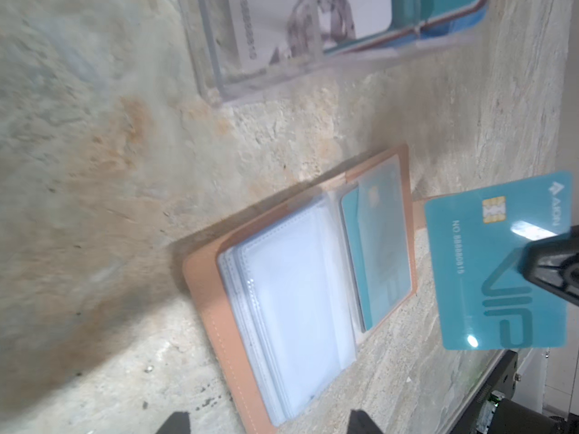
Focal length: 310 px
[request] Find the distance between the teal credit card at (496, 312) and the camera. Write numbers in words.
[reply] seventeen centimetres
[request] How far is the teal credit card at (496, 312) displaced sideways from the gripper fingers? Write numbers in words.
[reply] right thirteen centimetres
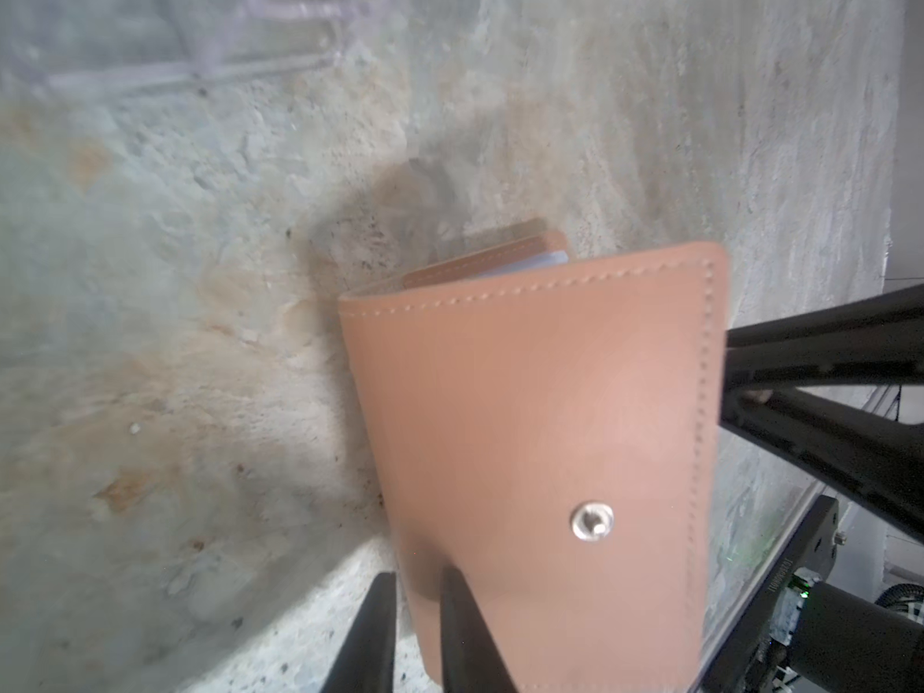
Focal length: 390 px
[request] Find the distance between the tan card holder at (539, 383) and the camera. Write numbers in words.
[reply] eight centimetres
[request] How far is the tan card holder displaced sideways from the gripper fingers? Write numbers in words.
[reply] right three centimetres
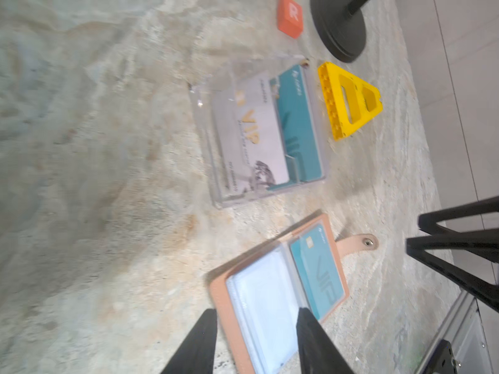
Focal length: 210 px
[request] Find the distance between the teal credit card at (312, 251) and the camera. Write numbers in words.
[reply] twenty-four centimetres
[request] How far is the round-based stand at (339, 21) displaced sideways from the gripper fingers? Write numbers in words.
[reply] right thirteen centimetres
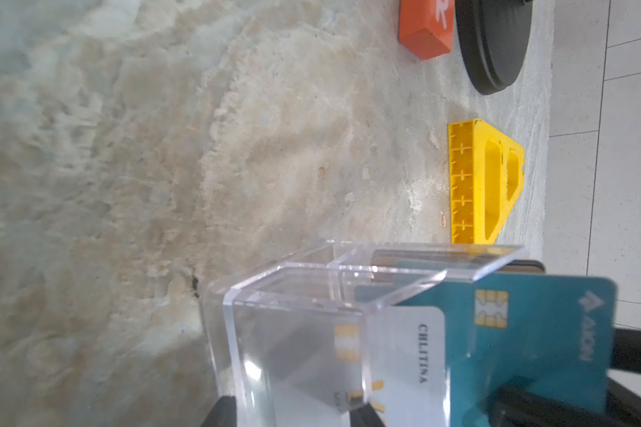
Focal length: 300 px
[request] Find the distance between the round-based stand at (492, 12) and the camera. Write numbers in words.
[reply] twenty-three centimetres
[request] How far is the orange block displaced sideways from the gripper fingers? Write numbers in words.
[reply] right eight centimetres
